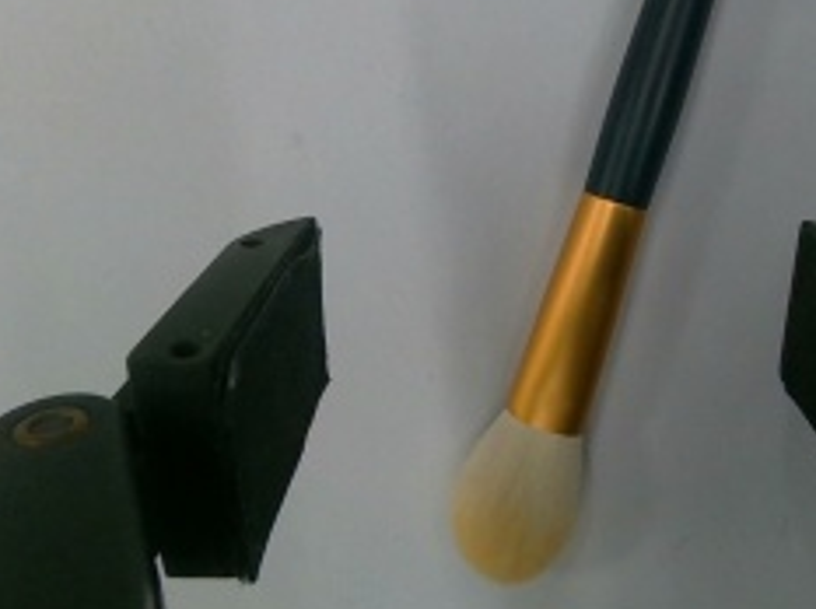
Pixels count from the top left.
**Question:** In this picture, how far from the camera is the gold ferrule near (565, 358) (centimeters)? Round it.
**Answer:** 15 centimeters

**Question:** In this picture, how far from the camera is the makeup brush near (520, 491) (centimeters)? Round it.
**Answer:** 15 centimeters

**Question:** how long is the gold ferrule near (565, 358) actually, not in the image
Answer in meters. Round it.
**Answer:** 0.05 meters

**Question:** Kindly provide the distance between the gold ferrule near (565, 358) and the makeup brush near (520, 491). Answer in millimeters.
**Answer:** 28 millimeters

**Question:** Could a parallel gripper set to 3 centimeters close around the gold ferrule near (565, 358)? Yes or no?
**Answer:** Yes

